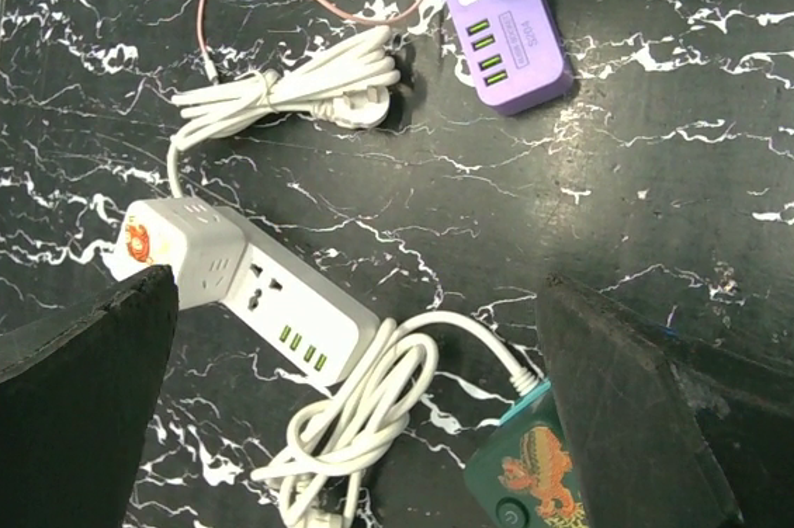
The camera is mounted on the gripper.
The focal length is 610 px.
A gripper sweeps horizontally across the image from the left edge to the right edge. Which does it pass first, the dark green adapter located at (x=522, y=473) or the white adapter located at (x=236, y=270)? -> the white adapter
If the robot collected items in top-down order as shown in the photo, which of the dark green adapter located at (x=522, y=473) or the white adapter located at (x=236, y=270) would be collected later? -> the dark green adapter
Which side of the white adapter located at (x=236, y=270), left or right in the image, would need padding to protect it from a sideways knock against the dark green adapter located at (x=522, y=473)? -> right
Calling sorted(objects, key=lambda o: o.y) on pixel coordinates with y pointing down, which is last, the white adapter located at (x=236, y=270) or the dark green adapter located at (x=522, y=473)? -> the dark green adapter
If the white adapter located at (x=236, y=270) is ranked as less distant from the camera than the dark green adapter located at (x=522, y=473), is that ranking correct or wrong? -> wrong
